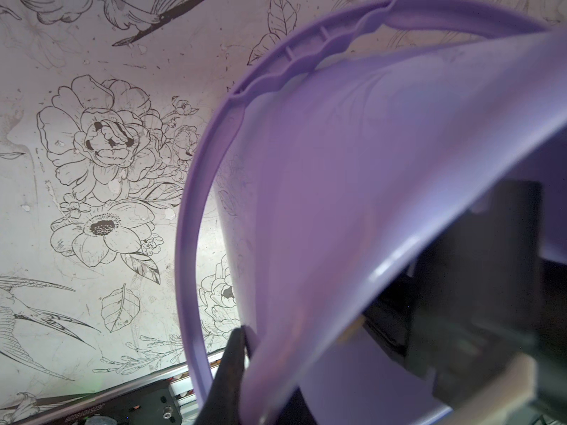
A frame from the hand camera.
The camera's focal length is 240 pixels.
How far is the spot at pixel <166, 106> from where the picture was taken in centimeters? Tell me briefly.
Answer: 21.5 cm from the camera.
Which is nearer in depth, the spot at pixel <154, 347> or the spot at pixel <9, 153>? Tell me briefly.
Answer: The spot at pixel <9, 153>, by the look of it.
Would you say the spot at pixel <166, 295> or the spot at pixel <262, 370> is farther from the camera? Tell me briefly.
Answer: The spot at pixel <166, 295>.
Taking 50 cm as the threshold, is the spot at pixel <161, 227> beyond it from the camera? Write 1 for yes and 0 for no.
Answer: 0
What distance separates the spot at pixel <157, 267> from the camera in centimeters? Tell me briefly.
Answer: I'd estimate 25.3 cm.
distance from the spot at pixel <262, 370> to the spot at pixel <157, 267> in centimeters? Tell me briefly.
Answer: 23.5 cm or so.
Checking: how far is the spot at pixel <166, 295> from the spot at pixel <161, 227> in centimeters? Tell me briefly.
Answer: roughly 7.9 cm
